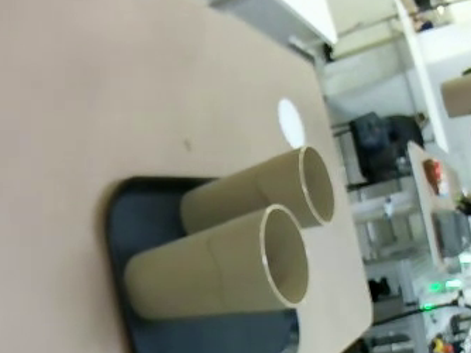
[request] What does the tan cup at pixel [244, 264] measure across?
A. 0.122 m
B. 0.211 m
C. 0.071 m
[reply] C
